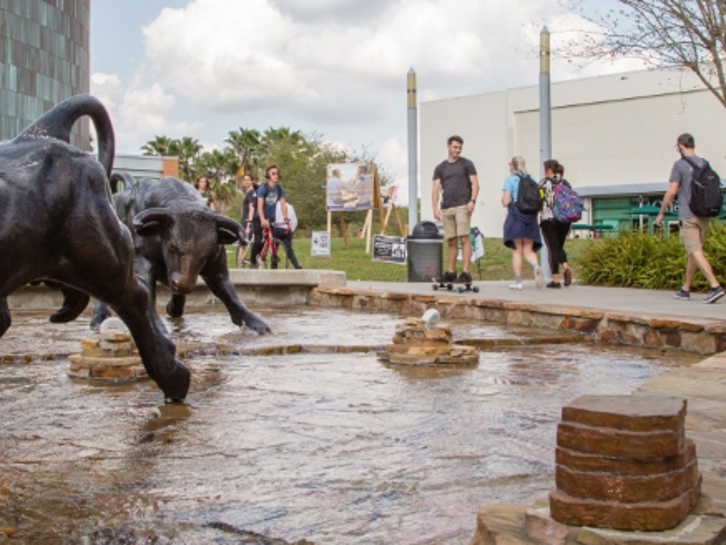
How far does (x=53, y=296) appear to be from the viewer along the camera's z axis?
39.1 ft

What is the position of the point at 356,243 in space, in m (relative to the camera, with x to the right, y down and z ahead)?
(-0.25, -1.13, 38.52)

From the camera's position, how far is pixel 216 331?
8751 mm

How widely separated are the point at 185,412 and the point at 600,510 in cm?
292

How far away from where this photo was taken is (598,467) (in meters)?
2.16

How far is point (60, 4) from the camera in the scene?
2334 inches

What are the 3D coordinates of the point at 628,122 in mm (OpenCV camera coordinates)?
(10326, -5834, 38167)

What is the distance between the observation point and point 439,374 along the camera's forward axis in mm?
6033

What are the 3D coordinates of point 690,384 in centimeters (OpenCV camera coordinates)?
(151, 52, 456)

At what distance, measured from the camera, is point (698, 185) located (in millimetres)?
9919

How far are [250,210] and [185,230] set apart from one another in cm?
940

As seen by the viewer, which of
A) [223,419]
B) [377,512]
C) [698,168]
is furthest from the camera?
[698,168]

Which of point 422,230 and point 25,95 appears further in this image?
point 25,95

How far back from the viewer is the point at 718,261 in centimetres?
1174

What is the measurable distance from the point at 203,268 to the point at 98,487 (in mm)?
4642

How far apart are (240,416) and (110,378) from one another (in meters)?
1.61

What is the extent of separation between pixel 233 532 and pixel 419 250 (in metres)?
12.0

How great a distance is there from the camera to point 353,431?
13.7ft

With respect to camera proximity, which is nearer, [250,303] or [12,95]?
[250,303]

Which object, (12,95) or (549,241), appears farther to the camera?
(12,95)

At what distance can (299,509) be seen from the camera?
2970mm

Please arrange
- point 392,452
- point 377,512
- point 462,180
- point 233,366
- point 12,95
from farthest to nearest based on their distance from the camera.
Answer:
point 12,95, point 462,180, point 233,366, point 392,452, point 377,512

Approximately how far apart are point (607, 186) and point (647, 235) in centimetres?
2585
